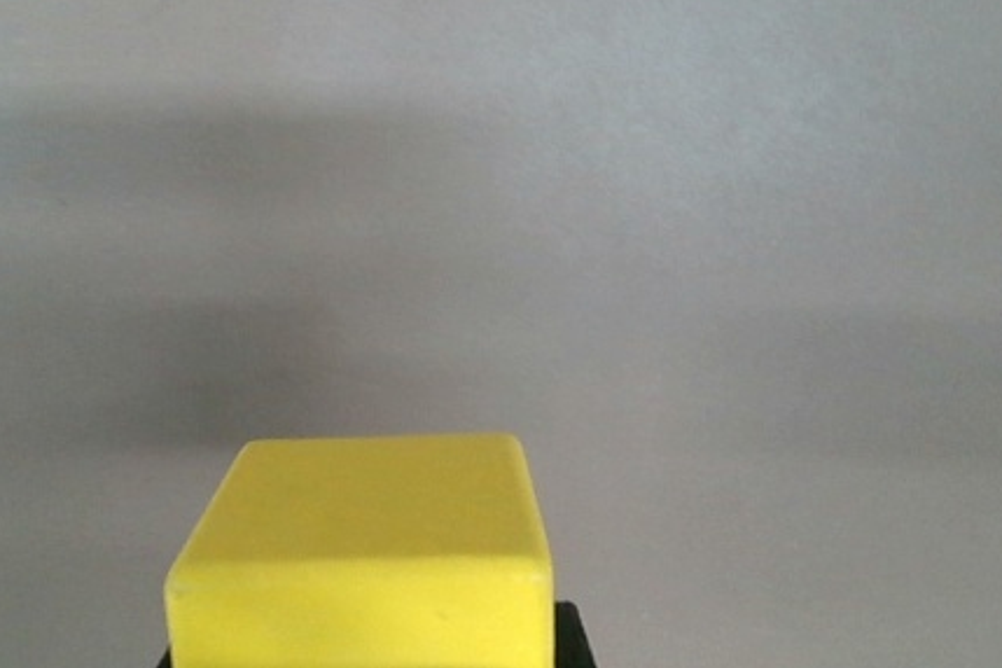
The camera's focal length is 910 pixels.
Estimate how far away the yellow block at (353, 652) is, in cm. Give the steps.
Actual size ≈ 5.1 cm
Edges: (171, 652), (552, 652)
Apparent size = 552 - 171 = 381 px
Distance from the camera = focal length * actual size / apparent size = 910 * 5.1 / 381 = 12.2 cm
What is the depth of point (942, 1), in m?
0.303
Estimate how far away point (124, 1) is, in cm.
30.4
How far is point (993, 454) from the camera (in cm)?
33.9
